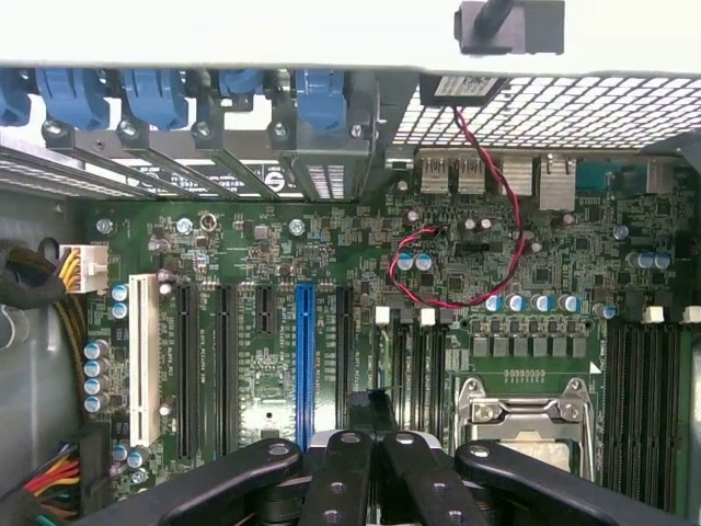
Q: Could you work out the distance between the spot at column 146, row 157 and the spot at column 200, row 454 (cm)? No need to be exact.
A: 17
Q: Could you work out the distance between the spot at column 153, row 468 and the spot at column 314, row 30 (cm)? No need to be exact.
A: 23
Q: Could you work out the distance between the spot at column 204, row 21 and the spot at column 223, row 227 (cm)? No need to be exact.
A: 16
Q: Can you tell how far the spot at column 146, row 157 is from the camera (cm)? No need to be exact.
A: 13
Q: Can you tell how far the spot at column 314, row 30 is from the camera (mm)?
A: 74
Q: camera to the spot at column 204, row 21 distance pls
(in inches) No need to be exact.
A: 3
